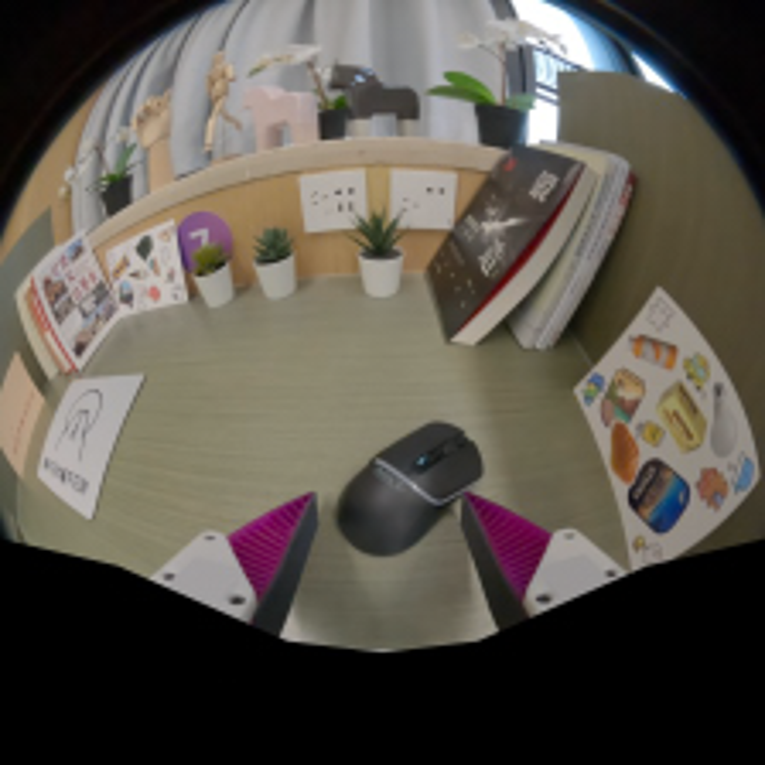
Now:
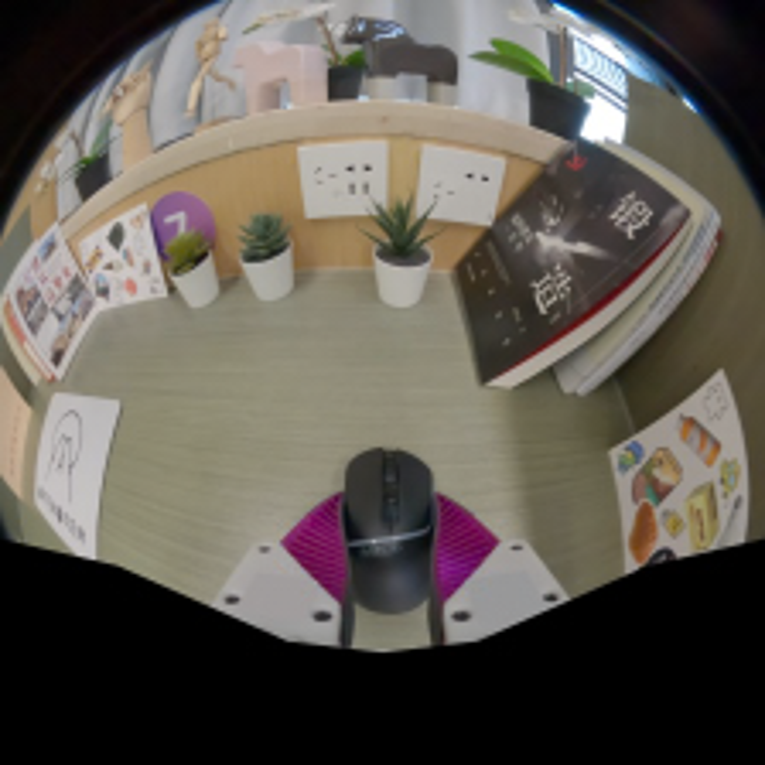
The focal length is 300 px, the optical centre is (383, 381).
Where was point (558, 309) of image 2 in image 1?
[496, 268]
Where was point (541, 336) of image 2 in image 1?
[486, 291]
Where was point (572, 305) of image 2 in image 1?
[506, 262]
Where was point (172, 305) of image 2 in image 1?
[191, 309]
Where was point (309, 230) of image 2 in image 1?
[308, 242]
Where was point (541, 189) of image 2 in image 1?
[486, 192]
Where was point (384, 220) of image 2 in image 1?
[364, 227]
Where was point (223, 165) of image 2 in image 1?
[240, 190]
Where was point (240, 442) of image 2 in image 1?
[250, 390]
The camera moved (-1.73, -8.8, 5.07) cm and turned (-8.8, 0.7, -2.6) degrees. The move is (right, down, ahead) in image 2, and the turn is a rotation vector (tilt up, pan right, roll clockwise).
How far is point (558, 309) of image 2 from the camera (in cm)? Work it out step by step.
Same point in image 1: (496, 268)
Lens distortion: too large to triangulate
Depth ≈ 18.8 cm
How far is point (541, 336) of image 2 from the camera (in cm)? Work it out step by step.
Same point in image 1: (486, 291)
Lens distortion: too large to triangulate
Depth ≈ 20.0 cm
